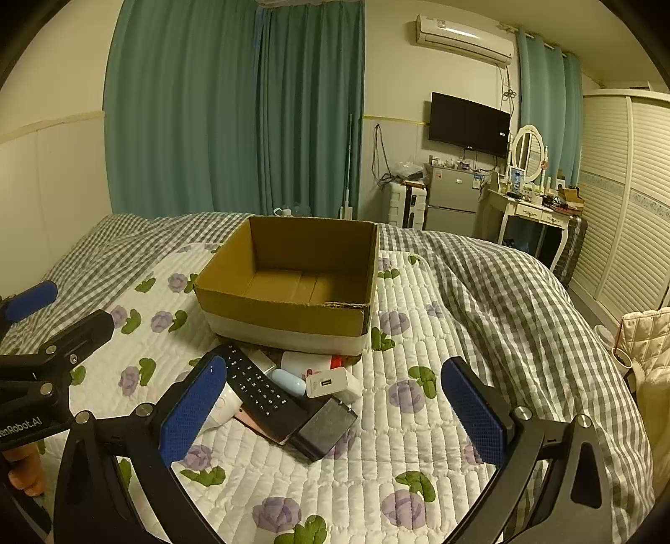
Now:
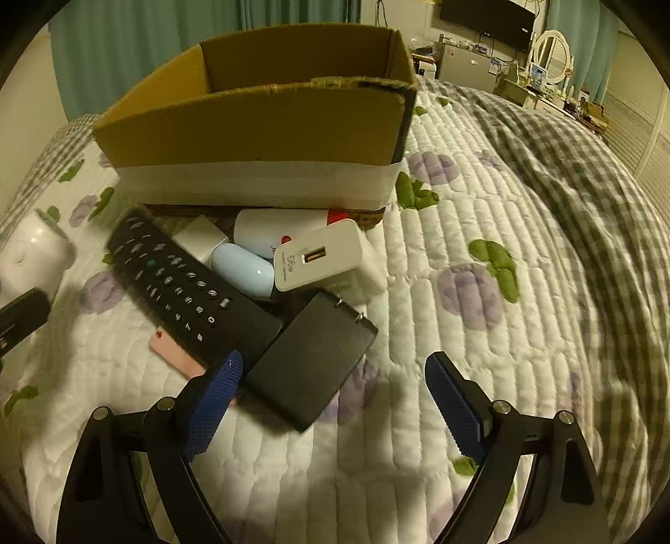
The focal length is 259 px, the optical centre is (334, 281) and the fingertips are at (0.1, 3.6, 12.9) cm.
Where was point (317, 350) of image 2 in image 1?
[330, 423]
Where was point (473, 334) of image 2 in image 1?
[406, 415]
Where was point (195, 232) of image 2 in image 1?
[258, 358]
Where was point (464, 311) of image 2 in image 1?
[401, 404]
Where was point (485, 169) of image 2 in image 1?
[428, 318]
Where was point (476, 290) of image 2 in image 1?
[409, 394]
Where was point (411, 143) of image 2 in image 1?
[384, 305]
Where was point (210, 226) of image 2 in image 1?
[264, 356]
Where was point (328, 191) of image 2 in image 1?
[331, 347]
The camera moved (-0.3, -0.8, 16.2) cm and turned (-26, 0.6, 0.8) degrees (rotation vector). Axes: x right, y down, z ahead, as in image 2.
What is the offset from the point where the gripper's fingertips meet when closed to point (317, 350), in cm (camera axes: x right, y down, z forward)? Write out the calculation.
In image 1: (330, 423)
Lens distortion: too large to triangulate
Estimated depth ≈ 11.2 cm
Right of the camera = (x - centre x) * depth / focal length = (317 - 334) * 11.2 / 259 = -0.7 cm
Down from the camera = (y - centre y) * depth / focal length = (350 - 281) * 11.2 / 259 = 3.0 cm
Offset = (right, down, depth) - fingertips = (-0.7, 3.0, 11.2) - (0.1, 3.6, 12.9) = (-0.8, -0.6, -1.7) cm
If I closed now, would that point be between the fingertips? yes
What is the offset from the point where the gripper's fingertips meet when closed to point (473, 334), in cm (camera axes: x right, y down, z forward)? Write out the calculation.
In image 1: (406, 415)
Lens distortion: large, but it has little effect on this depth
Without the rotation = (406, 415) rotated by (26, -0.6, -0.8) degrees = (396, 286)
Disparity in x = 396 - 473 = -77 px
Pixels from centre = 396 - 334 = 62 px
Depth = (focal length * move right - pixels from centre * move ahead) / disparity = (259 * (-0.3) - 62 * 16.2) / (-77) = (-77.7 - 1004.4) / (-77) = -1082.1 / (-77) = 14.1 cm
Right of the camera ≈ 8.6 cm
Down from the camera ≈ 3.2 cm
Offset = (right, down, depth) - fingertips = (8.6, 3.2, 14.1) - (0.1, 3.6, 12.9) = (8.5, -0.4, 1.2) cm
If I closed now, would that point be between the fingertips? no
